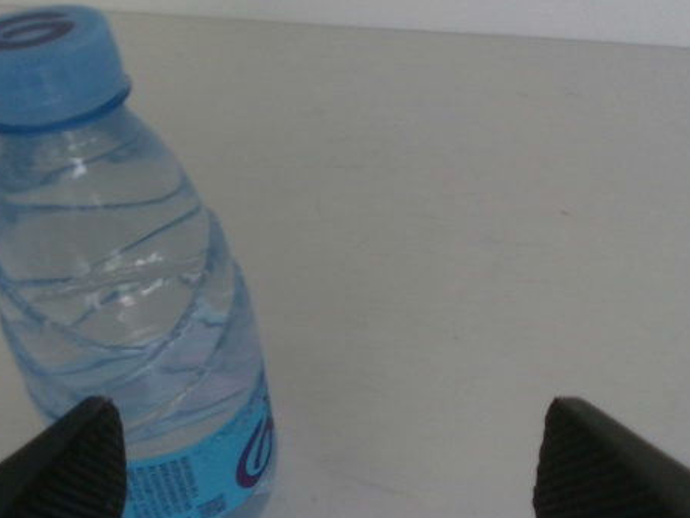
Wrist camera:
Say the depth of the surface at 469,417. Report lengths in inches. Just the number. 10
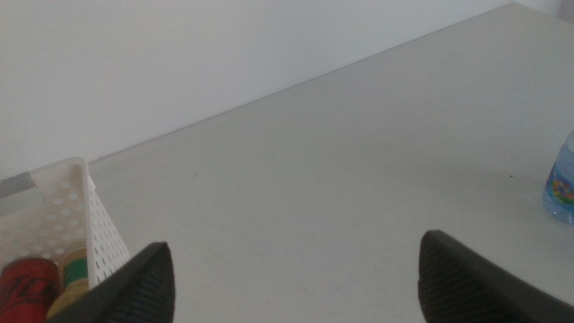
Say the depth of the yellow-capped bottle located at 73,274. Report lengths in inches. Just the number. 16
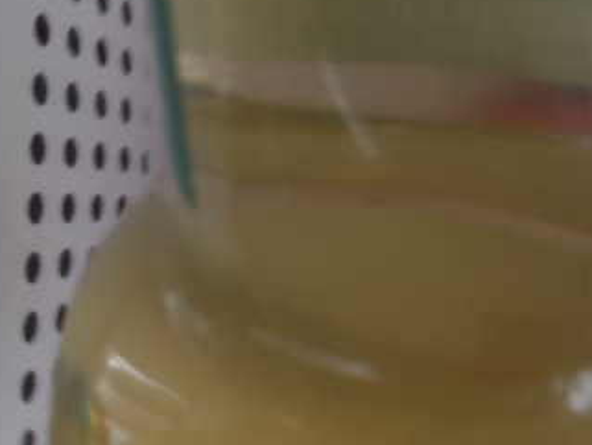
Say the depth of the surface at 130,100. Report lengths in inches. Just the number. 10
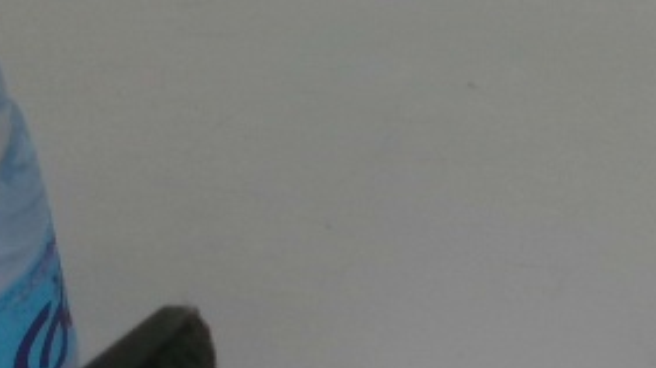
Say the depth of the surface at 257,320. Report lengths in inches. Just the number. 13
